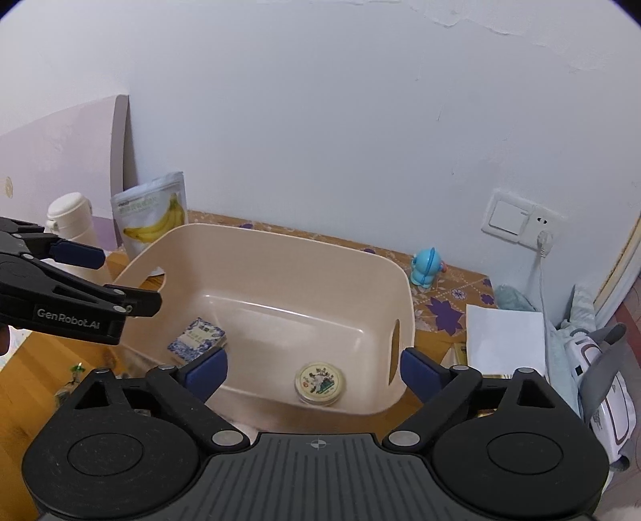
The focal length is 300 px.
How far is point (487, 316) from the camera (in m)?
0.311
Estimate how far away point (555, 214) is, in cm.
43.9
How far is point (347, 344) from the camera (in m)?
0.383
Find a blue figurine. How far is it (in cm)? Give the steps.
Location: (426, 263)
Edges: (413, 256), (435, 276)
Apparent span = sqrt((435 - 413)^2 + (276 - 256)^2) = 30 px
Physical span: about 4.9 cm
Depth = focal length * physical span / apparent span = 300 * 4.9 / 30 = 49.0 cm
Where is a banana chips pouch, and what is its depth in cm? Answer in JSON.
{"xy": [152, 209], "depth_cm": 40.3}
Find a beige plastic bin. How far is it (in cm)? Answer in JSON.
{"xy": [292, 303], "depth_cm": 40.8}
